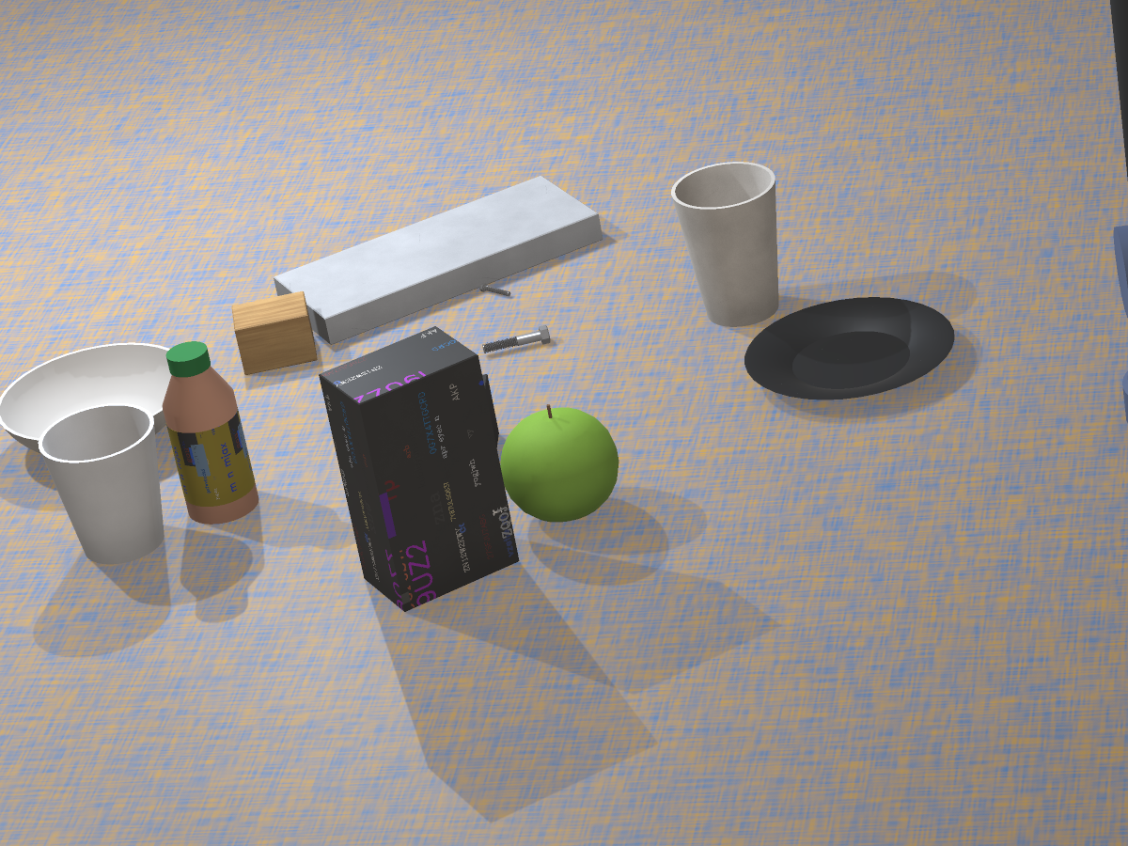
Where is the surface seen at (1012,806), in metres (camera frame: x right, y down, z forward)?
(0.271, 0.232, 2.290)

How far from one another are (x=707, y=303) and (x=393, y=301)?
0.262 metres

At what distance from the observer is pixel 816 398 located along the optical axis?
2744 mm

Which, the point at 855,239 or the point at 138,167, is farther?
the point at 138,167

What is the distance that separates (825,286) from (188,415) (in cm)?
52.6

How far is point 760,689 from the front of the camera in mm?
2448

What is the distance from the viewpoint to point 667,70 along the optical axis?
333.7 cm

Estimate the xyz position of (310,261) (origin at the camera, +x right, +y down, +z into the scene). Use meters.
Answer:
(-0.208, -0.133, 3.117)

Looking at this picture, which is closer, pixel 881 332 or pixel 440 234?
pixel 881 332

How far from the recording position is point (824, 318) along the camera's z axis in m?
2.857

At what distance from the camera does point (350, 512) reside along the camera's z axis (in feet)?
8.614

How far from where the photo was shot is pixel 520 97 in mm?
3339

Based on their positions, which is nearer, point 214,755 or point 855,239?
point 214,755

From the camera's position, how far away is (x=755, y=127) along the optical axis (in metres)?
3.202

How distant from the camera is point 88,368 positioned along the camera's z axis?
9.683ft

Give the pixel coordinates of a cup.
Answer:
[108,479]

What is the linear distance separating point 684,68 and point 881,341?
584mm

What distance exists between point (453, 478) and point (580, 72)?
857 mm
